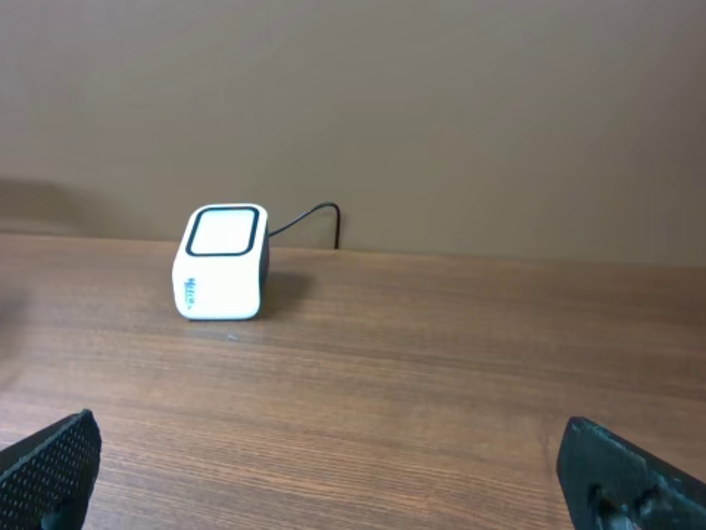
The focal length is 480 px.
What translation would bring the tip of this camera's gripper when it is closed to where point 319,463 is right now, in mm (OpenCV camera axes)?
(-18, 101, 231)

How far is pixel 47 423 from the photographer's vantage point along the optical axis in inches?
14.10

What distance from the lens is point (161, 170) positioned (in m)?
0.65

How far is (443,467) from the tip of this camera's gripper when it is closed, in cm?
25.8

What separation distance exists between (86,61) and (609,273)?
708 millimetres

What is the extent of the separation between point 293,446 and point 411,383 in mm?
114

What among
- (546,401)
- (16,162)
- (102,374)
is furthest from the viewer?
(16,162)

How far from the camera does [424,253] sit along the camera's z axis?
63.5 centimetres

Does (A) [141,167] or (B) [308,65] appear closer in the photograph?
(B) [308,65]

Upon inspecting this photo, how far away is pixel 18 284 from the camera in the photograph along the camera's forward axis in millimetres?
575

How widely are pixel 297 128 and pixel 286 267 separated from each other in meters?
0.17

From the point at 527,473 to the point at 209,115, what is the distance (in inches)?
20.86

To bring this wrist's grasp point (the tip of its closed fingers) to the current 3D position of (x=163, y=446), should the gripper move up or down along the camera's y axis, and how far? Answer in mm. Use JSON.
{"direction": "down", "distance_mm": 97}

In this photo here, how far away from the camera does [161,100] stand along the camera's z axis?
60.7cm

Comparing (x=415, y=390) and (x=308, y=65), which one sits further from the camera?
(x=308, y=65)

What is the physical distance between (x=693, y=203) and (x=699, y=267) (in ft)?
0.27

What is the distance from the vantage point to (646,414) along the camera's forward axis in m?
0.37

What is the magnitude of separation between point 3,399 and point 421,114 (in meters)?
0.50

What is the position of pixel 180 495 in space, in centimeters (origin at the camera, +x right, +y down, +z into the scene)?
(-11.1, 14.9, 30.1)

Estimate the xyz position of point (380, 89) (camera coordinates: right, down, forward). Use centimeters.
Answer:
(3.1, -20.5, 55.7)

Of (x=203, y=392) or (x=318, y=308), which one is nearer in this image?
(x=203, y=392)

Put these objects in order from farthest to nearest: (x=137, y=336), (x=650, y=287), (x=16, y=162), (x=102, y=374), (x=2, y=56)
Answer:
1. (x=16, y=162)
2. (x=2, y=56)
3. (x=650, y=287)
4. (x=137, y=336)
5. (x=102, y=374)

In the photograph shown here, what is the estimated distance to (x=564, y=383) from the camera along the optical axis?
399mm

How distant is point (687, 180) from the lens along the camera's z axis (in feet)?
1.79

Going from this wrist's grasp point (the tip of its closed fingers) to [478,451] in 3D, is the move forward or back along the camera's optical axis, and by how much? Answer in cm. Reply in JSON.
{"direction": "forward", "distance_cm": 24.0}

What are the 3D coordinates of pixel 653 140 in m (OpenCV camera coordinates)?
(0.328, -0.136, 0.534)

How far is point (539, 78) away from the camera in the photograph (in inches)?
20.69
